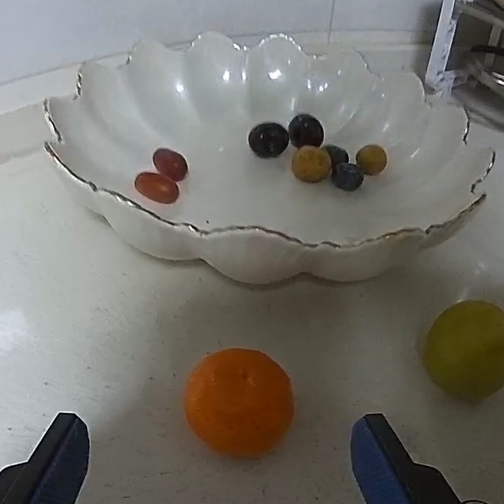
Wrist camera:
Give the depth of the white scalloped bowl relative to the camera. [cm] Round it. 21
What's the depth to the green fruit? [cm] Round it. 19
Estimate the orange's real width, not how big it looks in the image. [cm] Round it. 4
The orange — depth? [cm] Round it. 18
